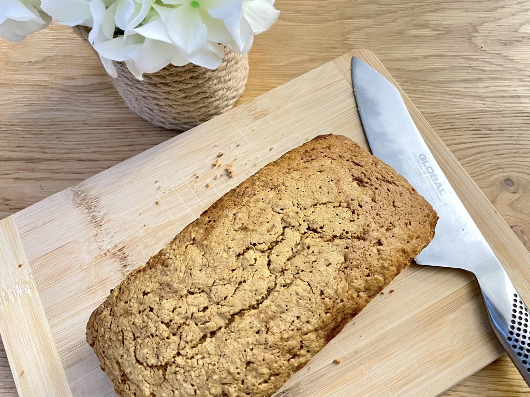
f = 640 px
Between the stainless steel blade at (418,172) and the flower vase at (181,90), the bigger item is the stainless steel blade.
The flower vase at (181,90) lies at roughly fifty-one centimetres from the camera.
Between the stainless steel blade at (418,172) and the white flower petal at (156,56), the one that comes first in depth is the white flower petal.
